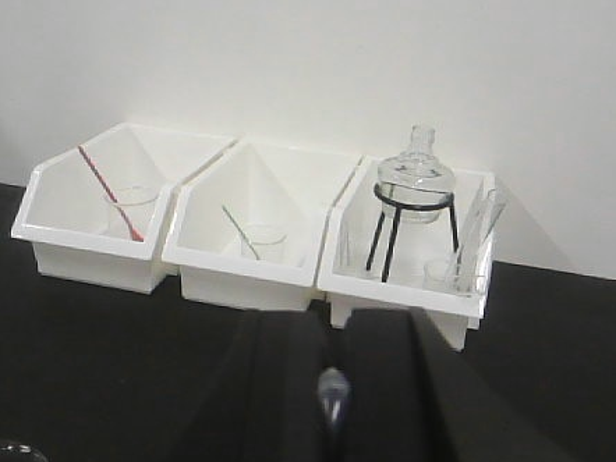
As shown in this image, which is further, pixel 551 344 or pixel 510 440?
pixel 551 344

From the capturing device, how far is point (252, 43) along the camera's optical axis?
79.0cm

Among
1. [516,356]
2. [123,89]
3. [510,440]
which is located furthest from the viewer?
[123,89]

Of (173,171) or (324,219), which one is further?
(173,171)

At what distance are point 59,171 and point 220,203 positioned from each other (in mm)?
171

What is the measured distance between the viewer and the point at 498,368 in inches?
24.64

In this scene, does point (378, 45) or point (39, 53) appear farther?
point (39, 53)

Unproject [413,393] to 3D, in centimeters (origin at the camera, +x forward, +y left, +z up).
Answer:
(9.6, -1.4, -2.2)

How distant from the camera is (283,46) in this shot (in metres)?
0.782

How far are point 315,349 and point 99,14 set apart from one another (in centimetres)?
81.3

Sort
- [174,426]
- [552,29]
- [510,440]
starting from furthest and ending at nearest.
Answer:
[552,29] → [174,426] → [510,440]

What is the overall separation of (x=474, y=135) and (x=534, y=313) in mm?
205

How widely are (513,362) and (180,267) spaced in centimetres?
32.6

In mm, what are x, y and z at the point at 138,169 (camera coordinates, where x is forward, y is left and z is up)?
(858, 209, 77)

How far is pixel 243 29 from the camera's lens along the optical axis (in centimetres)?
78.7

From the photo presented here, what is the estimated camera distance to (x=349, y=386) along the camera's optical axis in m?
0.096

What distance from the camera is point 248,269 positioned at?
2.132ft

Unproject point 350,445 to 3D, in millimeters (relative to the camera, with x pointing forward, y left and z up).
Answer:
(85, -5, -26)

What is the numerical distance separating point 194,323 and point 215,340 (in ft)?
0.116

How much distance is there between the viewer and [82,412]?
0.551 metres

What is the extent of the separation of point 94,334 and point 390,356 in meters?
0.584

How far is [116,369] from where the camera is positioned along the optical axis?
1.969ft

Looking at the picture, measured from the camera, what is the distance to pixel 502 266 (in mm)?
807
